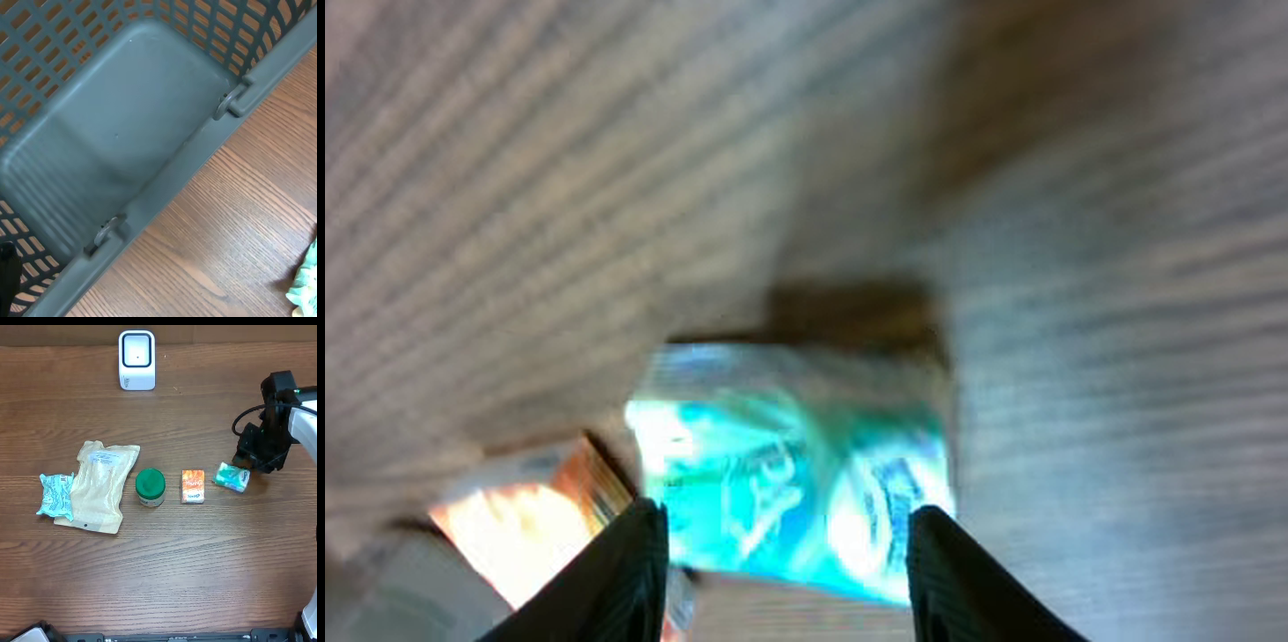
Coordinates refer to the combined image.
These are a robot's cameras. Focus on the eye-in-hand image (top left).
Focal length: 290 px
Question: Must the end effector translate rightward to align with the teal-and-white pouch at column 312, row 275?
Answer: Yes

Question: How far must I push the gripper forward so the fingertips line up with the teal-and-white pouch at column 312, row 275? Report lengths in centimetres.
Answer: Approximately 18.7 centimetres.

